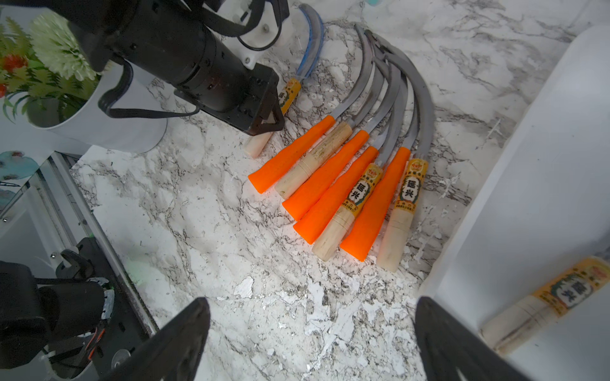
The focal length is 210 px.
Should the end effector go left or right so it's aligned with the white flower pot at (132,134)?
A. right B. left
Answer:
B
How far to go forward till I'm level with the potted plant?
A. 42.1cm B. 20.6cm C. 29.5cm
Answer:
B
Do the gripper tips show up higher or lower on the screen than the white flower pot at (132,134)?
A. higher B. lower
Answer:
B
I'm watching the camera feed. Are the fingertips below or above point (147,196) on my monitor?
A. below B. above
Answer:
A
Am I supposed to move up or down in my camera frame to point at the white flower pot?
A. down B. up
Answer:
B
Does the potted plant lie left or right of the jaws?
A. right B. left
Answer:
B
